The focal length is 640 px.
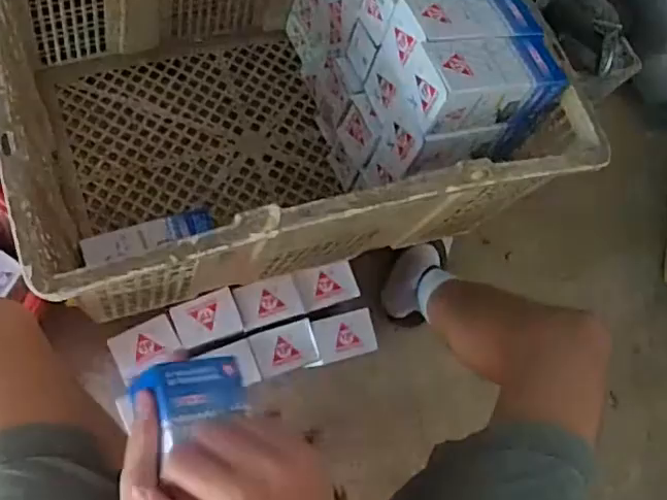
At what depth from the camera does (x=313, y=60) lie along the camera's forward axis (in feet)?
2.38

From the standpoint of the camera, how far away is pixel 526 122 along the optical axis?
57.2 centimetres

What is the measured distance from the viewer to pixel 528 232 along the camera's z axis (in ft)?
3.86

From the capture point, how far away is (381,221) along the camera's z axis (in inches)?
22.77

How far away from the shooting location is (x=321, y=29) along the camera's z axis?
684mm

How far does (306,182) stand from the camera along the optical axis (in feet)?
2.33

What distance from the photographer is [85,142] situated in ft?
2.14
